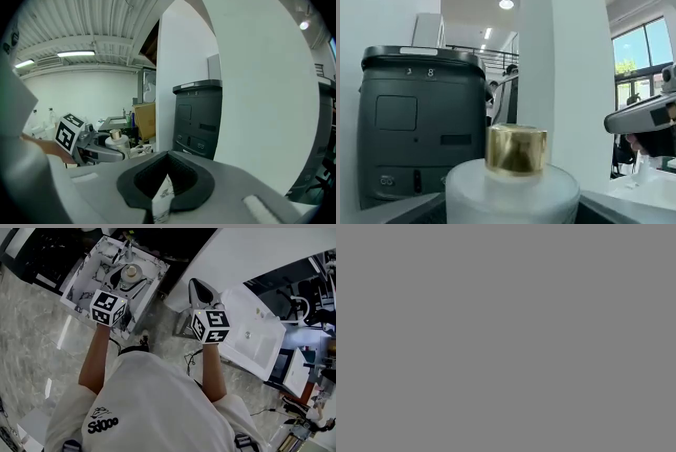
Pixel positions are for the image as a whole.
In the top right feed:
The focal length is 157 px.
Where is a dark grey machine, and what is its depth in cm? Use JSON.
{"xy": [414, 125], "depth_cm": 49.6}
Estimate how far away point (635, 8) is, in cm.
356.1
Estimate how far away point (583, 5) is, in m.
0.338
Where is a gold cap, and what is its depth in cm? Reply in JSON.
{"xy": [517, 150], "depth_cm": 8.4}
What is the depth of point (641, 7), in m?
3.461
